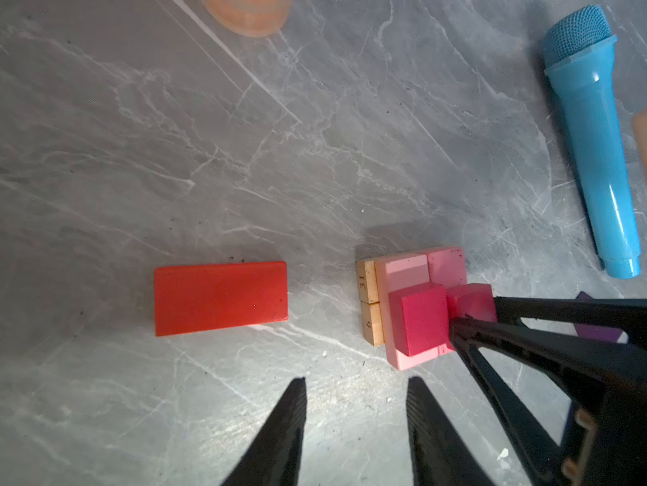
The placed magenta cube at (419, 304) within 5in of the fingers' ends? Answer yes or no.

Yes

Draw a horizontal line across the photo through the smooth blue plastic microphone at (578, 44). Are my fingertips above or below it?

The fingertips appear below the smooth blue plastic microphone at (578, 44) in the photo.

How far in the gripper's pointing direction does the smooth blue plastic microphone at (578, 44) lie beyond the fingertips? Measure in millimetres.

Close to 203mm.

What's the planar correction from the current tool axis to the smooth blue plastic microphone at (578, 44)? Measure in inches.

It's 7.3in to the right and 4.7in up in the gripper's frame.

